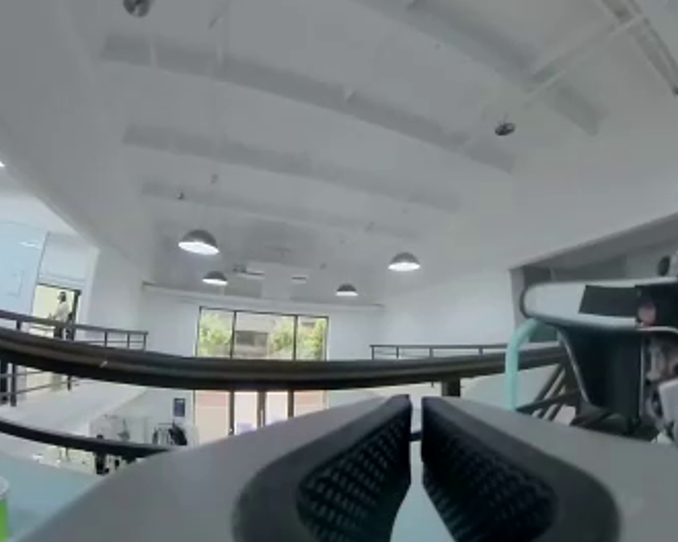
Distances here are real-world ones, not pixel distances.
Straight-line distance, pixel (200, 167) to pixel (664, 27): 20.6 feet.
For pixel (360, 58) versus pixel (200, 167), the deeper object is pixel (200, 167).
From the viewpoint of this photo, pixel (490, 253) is 16.5 feet away.
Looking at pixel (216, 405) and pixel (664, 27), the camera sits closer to pixel (664, 27).
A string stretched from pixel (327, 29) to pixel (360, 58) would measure 1.6 feet.
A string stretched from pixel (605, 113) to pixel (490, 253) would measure 9.7 feet.
